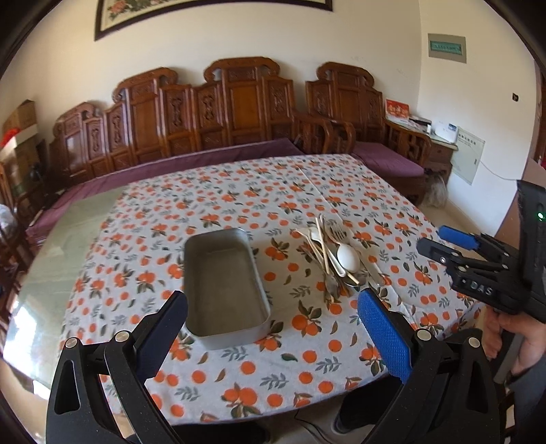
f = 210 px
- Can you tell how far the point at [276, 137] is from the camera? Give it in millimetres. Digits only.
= 1382
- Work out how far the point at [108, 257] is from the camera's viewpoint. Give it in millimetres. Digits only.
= 409
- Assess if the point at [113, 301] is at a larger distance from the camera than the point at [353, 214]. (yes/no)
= no
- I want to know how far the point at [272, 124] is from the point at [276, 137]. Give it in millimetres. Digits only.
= 96
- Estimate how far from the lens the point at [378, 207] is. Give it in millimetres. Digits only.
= 556
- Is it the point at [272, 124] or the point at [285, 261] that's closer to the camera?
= point at [285, 261]
